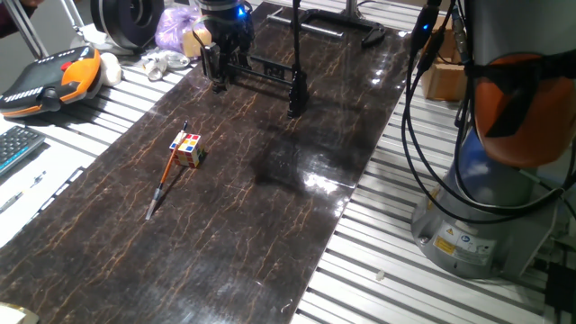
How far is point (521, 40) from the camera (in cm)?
44.5
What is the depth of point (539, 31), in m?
0.43
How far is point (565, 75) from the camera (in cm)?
44.1
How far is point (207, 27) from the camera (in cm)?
72.5
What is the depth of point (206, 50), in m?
0.72
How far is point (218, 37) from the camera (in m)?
0.73
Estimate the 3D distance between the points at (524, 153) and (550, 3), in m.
0.16
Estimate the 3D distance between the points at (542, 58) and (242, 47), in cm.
54.3
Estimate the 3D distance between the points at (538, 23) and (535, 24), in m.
0.002
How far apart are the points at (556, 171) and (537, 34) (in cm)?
16.4
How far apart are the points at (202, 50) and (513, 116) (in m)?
0.50
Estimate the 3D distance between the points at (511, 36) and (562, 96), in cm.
8.5
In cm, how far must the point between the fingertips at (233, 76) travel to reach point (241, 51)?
5.2
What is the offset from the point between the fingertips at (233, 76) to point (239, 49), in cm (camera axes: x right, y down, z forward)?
1.3, -5.5, 0.1
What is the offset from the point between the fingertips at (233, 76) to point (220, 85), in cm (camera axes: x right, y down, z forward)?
-2.0, 2.8, -4.6
